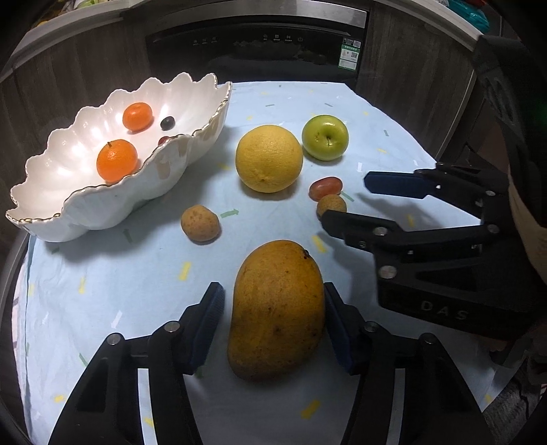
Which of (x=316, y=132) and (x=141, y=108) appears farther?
(x=141, y=108)

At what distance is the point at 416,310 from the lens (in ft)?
0.21

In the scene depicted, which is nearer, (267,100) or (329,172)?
(329,172)

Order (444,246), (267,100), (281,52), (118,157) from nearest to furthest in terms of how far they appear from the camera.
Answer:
1. (444,246)
2. (118,157)
3. (267,100)
4. (281,52)

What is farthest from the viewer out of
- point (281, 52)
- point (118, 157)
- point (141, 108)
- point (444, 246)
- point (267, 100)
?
point (281, 52)

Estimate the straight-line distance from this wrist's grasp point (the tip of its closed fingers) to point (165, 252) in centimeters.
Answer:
7.9

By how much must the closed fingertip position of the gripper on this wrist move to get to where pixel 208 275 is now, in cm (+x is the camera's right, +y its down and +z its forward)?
(-4.1, -0.7, 0.1)

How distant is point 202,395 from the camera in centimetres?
8.6

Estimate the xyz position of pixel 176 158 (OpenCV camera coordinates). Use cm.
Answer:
(-6.1, -4.8, 11.9)

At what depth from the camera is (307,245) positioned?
0.15 m

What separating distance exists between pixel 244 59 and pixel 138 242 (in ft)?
1.67

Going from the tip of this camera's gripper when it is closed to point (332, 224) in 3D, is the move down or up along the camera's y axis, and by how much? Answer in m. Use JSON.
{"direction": "up", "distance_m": 0.040}

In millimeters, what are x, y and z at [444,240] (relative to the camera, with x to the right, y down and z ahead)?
(75, 3, 68)

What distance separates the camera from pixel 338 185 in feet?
0.55

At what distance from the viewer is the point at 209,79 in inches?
7.90

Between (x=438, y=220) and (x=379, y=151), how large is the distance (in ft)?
0.37

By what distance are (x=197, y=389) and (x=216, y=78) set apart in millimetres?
293

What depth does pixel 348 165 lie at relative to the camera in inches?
7.87

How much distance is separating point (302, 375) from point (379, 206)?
149 mm

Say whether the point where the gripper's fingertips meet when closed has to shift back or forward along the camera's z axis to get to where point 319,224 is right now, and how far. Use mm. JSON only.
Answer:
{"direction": "forward", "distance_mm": 27}

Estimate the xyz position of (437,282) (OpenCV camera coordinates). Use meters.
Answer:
(0.065, 0.019, 0.061)

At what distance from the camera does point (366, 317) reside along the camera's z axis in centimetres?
11.6

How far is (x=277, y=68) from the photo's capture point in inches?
15.95

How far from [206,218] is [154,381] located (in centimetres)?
10.5

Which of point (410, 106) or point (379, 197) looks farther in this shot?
point (410, 106)

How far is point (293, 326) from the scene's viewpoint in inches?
3.39

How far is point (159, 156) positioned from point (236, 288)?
0.280 feet
